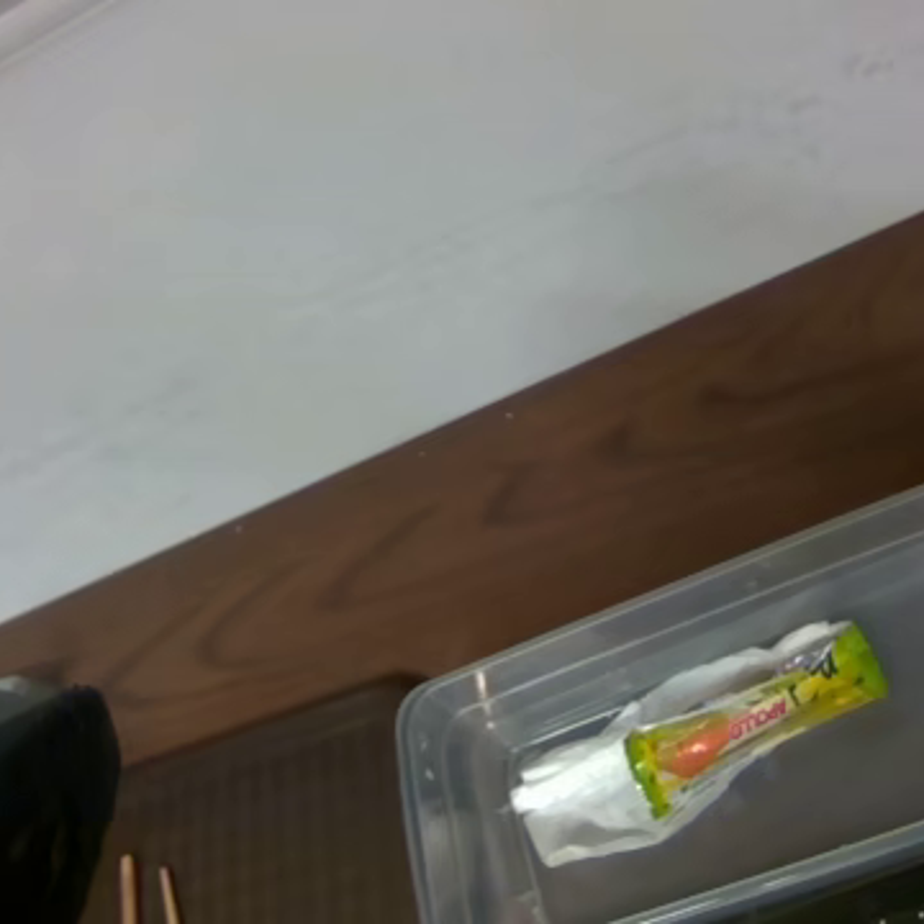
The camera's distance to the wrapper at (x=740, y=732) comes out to 42.4 cm.
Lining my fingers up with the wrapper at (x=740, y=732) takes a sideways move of 11.3 cm right.
